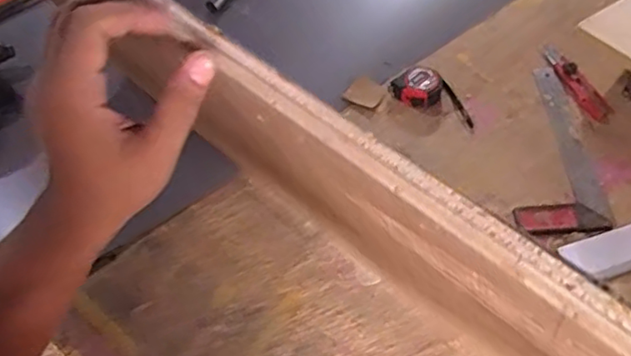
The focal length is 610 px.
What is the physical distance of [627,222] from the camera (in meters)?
0.821

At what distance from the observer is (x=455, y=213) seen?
30.7 cm

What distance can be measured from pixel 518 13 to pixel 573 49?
12.9cm

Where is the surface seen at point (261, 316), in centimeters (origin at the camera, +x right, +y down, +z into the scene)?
(-6.9, 17.7, 78.8)

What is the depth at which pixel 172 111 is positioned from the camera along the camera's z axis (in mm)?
364

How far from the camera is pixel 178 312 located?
79.6 centimetres

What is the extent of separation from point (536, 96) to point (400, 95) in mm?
213

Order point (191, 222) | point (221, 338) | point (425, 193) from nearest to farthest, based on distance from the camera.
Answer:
point (425, 193)
point (221, 338)
point (191, 222)

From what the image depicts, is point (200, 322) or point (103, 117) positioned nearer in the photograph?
point (103, 117)

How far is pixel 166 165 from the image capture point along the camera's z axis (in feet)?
1.251

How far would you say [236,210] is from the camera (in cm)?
88.4

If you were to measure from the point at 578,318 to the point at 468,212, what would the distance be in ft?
0.225

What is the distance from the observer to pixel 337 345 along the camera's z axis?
754 mm

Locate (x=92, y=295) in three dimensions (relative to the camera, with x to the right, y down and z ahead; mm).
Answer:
(-295, 155, 814)

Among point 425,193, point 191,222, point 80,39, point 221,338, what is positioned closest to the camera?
point 425,193

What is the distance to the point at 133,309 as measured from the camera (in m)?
0.802

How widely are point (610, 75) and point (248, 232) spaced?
24.36 inches

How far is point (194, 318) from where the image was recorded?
0.791 m

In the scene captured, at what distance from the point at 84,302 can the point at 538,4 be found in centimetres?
88.8

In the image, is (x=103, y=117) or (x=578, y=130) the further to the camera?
(x=578, y=130)

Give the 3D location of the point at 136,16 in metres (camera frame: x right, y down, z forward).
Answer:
(-0.105, -0.094, 0.358)

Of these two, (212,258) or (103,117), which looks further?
(212,258)

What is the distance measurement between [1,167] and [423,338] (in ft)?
2.279
